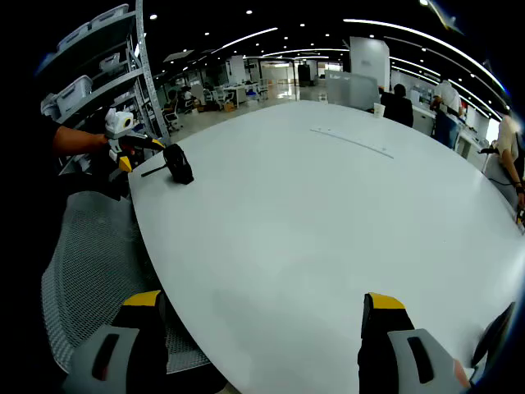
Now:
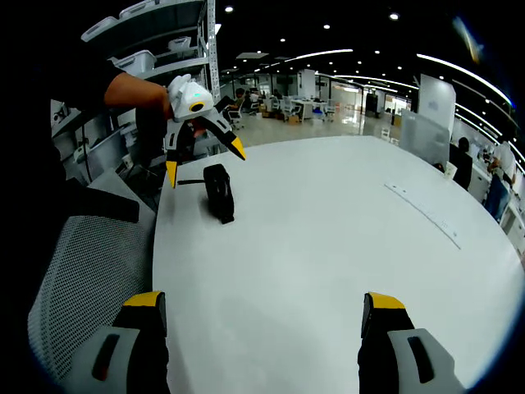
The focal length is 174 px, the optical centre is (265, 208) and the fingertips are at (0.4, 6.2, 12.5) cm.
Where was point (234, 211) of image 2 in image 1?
[193, 174]
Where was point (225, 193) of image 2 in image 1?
[183, 162]
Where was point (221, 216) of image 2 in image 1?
[184, 180]
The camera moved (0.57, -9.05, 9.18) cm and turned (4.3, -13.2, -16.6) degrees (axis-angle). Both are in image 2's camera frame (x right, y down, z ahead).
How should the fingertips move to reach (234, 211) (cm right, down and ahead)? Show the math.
In image 1: (193, 174)
Lens distortion: too large to triangulate
Depth ~ 33.8 cm
Right of the camera = (x - centre x) * depth / focal length = (234 - 265) * 33.8 / 174 = -6.0 cm
Down from the camera = (y - centre y) * depth / focal length = (211 - 208) * 33.8 / 174 = 0.6 cm
From the fingertips = (right, down, depth) - fingertips = (-6.0, 0.6, 33.8) - (0.4, 6.2, 12.5) = (-6.4, -5.6, 21.3) cm
Between the fingers? no
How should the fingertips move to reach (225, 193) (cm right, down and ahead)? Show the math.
In image 1: (183, 162)
Lens distortion: too large to triangulate
Depth ~ 31.2 cm
Right of the camera ~ -7.4 cm
Down from the camera ~ -2.8 cm
From the fingertips = (right, down, depth) - fingertips = (-7.4, -2.8, 31.2) - (0.4, 6.2, 12.5) = (-7.8, -9.0, 18.7) cm
Between the fingers? no
